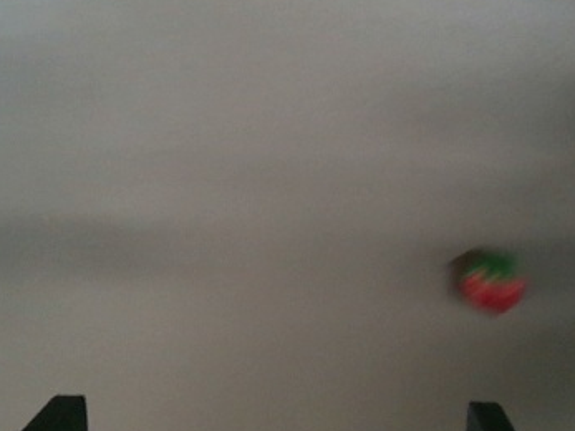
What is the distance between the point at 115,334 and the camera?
0.360 meters

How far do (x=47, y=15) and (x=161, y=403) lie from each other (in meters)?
0.217

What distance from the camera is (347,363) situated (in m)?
0.369

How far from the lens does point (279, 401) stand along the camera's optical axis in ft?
1.227

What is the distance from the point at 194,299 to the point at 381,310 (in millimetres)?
104

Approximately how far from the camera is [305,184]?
0.341m

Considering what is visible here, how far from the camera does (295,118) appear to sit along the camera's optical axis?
33.1 cm

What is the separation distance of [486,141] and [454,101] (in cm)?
2.8

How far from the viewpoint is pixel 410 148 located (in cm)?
33.7

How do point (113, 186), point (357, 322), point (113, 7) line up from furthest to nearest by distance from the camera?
point (357, 322) > point (113, 186) > point (113, 7)

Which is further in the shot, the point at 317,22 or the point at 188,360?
the point at 188,360

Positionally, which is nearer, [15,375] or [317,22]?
[317,22]

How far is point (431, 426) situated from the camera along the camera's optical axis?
38.1cm

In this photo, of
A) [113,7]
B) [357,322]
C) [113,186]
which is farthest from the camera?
[357,322]

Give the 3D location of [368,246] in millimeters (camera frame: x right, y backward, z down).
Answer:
(45, -351, 17)

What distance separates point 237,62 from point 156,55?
0.040 m

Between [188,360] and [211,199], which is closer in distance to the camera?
[211,199]

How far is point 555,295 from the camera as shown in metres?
0.362

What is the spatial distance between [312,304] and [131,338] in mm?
102

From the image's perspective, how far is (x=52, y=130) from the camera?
1.082 feet

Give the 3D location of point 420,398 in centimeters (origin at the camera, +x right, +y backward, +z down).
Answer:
(7.8, -37.6, 10.7)

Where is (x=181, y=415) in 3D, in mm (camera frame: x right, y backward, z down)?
(-60, -374, 114)

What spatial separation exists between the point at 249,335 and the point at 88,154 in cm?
13.0
